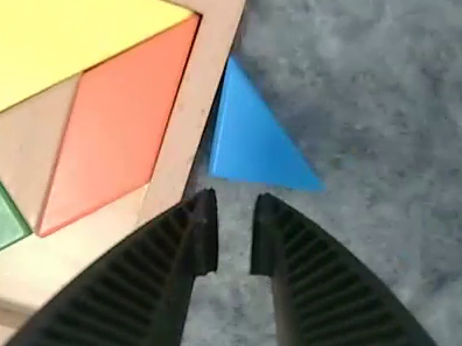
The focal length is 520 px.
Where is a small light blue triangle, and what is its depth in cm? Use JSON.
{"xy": [247, 145], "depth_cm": 14.8}
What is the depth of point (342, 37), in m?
0.15
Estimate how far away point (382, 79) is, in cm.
15.6
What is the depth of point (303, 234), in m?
0.11
